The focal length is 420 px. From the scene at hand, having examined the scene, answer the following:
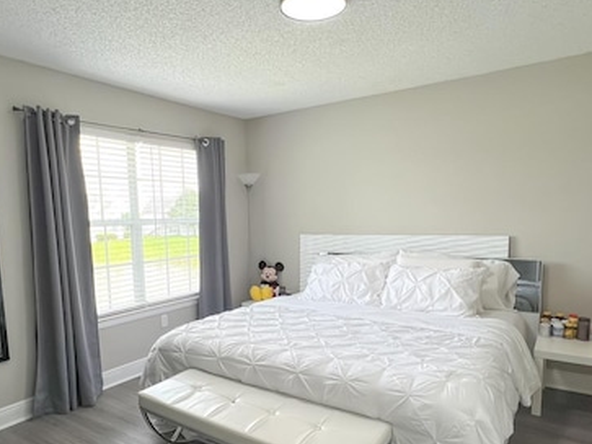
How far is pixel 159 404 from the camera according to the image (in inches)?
75.9

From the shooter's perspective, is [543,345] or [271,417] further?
[543,345]

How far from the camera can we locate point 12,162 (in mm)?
2687

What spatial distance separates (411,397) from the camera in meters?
1.72

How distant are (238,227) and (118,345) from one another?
5.95 feet

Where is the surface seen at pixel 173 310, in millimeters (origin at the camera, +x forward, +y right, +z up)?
(3874, -1188, -870)

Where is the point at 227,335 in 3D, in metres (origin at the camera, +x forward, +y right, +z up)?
(2.42, -0.42, -0.69)

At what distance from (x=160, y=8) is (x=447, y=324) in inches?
96.3

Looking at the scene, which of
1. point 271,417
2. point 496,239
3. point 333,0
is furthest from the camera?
point 496,239

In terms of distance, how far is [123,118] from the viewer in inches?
135

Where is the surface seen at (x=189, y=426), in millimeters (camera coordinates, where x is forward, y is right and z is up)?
(1819, -496, -956)

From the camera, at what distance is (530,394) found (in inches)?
102

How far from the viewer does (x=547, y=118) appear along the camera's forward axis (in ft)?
10.6

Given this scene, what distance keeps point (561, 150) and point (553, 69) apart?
1.89ft

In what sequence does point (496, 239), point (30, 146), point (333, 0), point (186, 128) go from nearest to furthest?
1. point (333, 0)
2. point (30, 146)
3. point (496, 239)
4. point (186, 128)

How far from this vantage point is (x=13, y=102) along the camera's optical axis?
8.92ft

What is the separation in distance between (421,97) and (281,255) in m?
2.04

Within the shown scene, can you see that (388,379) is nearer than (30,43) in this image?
Yes

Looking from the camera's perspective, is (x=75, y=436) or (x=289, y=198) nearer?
(x=75, y=436)

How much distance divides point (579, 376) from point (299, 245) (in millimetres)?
2565

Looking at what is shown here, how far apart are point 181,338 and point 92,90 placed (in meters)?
2.06

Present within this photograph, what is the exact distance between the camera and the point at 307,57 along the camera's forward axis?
2951mm

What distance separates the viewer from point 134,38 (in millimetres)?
2504
